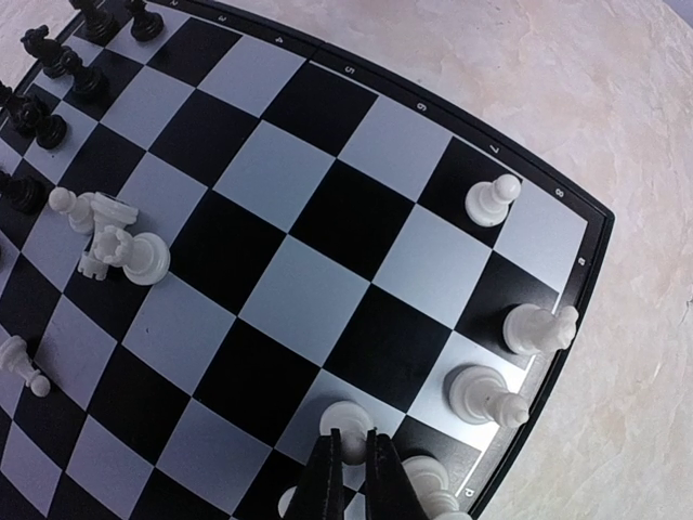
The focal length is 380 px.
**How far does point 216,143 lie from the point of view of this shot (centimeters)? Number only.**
12.9

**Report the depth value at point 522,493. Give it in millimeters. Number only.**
128

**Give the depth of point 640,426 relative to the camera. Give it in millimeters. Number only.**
135

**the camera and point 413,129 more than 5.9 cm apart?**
yes

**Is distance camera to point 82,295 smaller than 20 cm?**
yes

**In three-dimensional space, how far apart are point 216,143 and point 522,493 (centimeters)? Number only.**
18.5

